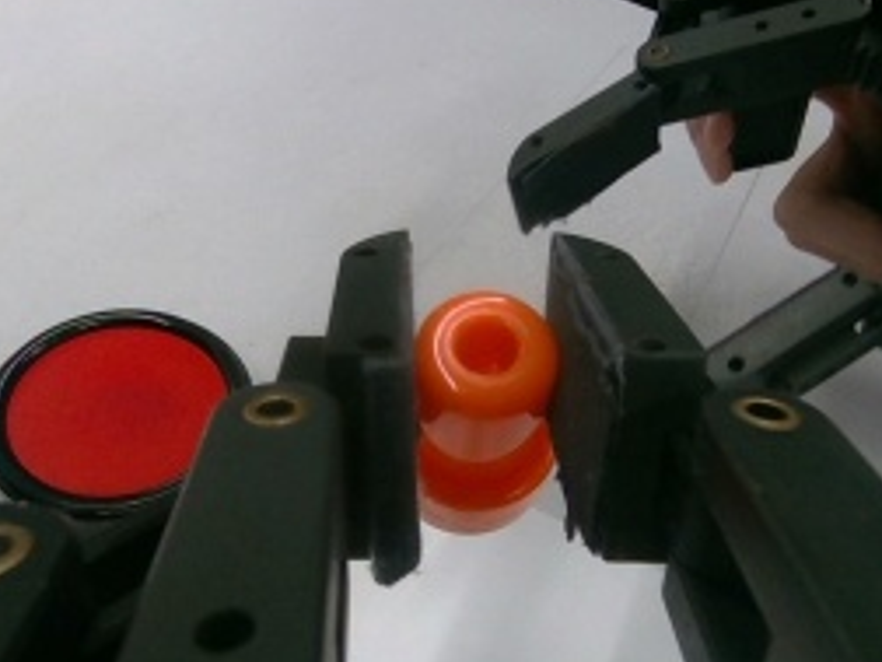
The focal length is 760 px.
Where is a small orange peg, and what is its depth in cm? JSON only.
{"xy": [484, 341], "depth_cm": 10.6}
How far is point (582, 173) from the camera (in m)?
0.178
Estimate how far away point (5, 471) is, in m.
0.180
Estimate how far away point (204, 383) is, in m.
0.208
